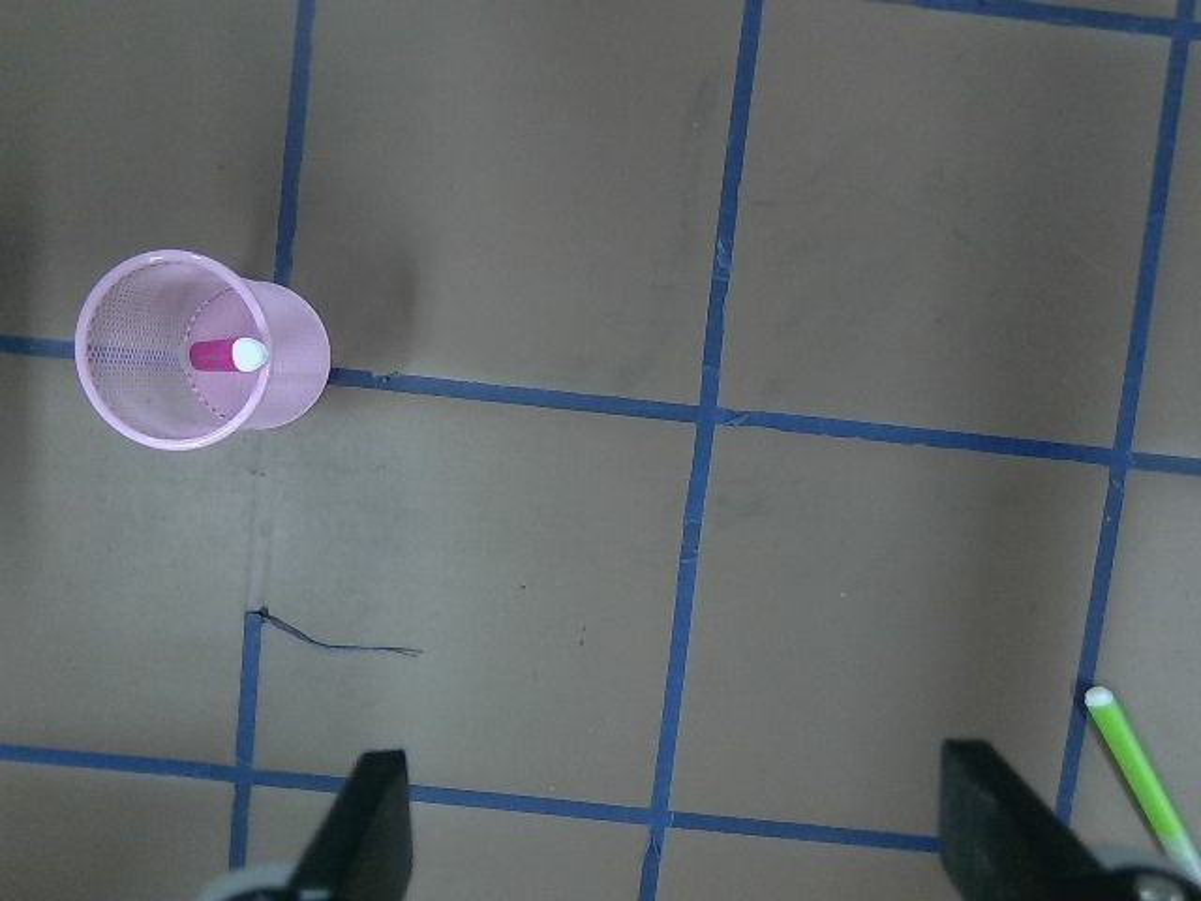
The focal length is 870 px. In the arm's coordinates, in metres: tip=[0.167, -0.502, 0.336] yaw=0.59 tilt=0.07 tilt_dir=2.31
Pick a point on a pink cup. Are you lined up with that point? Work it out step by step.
Pink cup: at (164, 301)
Going straight down, the gripper lands at: (634, 536)
Offset right in the image ≈ -0.234 m
Offset up in the image ≈ 0.132 m
Image right, in the arm's axes = (cos(yaw), sin(yaw)) = (cos(0.59), sin(0.59)) = (0.831, 0.556)
Image up, in the arm's axes = (-sin(yaw), cos(yaw)) = (-0.556, 0.831)
Move = offset right × image right + offset up × image up = -0.234 × (0.831, 0.556) + 0.132 × (-0.556, 0.831) = (-0.268, -0.020) m
Target = tip + move = (0.167, -0.502) + (-0.268, -0.020) = (-0.101, -0.522) m
Distance to move = √((-0.268)² + (-0.020)²) = 0.269 m
Lined up (within 0.02 m)? 0.269 ≥ 0.02, so no
